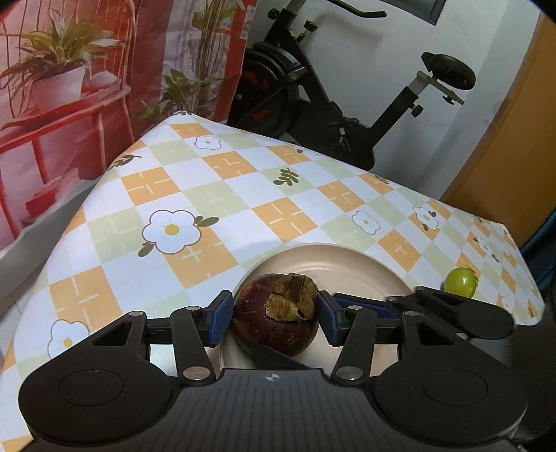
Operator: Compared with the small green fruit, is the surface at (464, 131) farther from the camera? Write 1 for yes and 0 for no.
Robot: 1
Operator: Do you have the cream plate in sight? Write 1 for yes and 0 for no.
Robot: 1
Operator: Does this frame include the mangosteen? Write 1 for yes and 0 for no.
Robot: 1
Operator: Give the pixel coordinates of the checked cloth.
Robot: (215, 194)
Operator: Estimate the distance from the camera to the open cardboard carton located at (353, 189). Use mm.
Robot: Not in this picture.
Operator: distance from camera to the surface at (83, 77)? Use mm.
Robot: About 401 mm.
